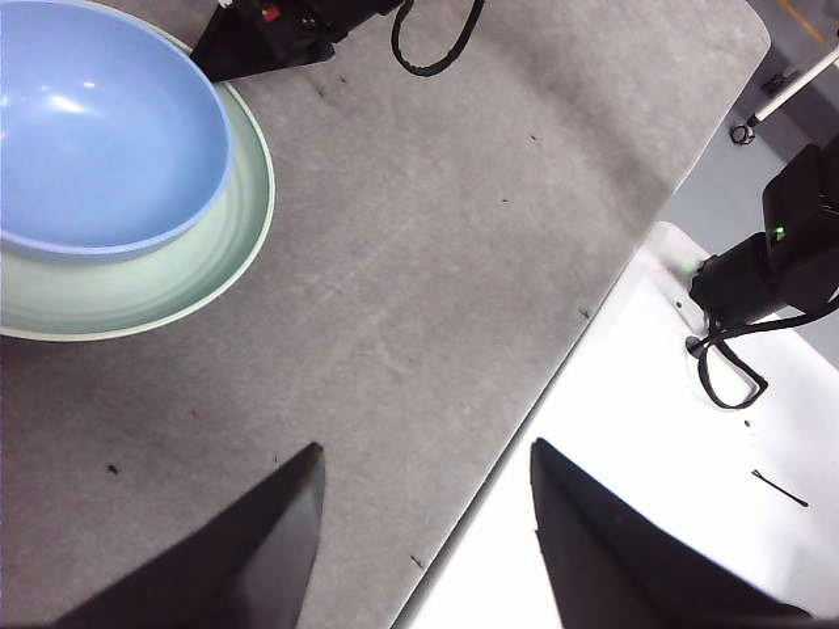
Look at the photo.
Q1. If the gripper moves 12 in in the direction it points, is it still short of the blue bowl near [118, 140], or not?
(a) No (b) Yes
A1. a

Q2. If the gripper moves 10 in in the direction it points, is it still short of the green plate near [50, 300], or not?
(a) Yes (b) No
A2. b

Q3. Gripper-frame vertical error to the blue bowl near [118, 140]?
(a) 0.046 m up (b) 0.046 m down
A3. a

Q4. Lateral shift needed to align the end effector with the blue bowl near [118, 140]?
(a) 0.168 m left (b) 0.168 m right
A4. a

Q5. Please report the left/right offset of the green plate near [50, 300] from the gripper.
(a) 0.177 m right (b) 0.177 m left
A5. b

